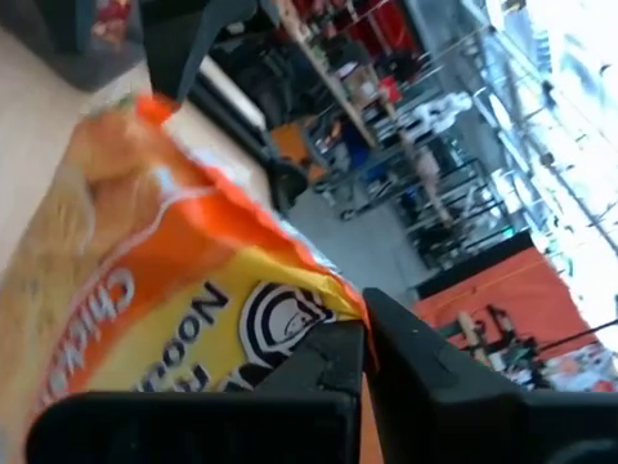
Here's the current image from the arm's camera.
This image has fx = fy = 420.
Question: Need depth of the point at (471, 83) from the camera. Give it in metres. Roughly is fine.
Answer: The camera is 4.70 metres from the point at (471, 83).

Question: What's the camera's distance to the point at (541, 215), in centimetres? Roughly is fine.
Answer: It's 453 centimetres away.

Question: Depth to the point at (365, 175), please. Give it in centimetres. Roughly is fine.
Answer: I'd estimate 389 centimetres.

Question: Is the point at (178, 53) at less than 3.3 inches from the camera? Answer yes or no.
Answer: no

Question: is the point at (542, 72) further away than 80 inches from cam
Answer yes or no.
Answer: yes

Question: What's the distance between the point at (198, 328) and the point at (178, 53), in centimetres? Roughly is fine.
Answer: 16 centimetres or so.

